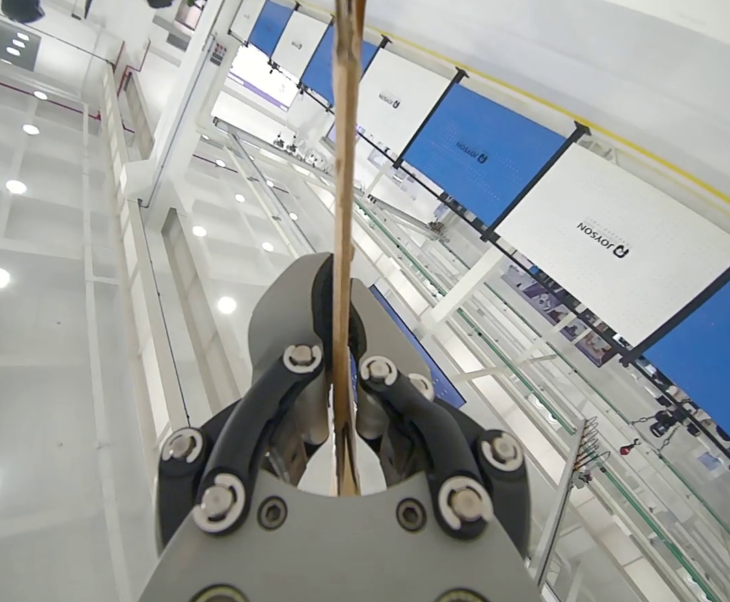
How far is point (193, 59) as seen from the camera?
4.88 meters

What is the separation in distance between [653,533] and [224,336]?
629.7cm

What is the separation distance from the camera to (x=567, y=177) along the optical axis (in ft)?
8.74

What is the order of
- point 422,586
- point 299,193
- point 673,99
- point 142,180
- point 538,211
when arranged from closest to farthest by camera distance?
point 422,586, point 673,99, point 538,211, point 142,180, point 299,193

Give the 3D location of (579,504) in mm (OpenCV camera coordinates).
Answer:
(2862, 2709, 4450)

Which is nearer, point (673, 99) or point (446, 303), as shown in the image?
point (673, 99)

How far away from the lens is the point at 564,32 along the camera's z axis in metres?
1.67

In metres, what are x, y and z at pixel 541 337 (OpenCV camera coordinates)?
(2.543, 0.530, 4.896)

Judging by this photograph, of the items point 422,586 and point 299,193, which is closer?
point 422,586

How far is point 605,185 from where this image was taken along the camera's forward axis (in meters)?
2.51

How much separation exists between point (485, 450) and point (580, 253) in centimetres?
300.8

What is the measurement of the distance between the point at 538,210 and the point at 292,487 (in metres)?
3.18

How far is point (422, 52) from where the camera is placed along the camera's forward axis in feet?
11.02

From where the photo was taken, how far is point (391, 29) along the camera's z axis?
3341mm

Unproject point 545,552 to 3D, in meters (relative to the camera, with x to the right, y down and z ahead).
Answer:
(1.798, 2.498, 3.295)

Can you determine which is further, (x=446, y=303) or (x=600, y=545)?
(x=600, y=545)

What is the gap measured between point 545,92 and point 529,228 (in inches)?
41.39

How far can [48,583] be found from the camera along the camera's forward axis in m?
2.31

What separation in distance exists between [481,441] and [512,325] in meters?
5.52

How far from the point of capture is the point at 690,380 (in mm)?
2125

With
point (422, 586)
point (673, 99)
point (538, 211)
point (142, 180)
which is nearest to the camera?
point (422, 586)

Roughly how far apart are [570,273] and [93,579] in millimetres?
4814

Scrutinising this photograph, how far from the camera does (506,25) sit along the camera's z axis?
1.97 metres
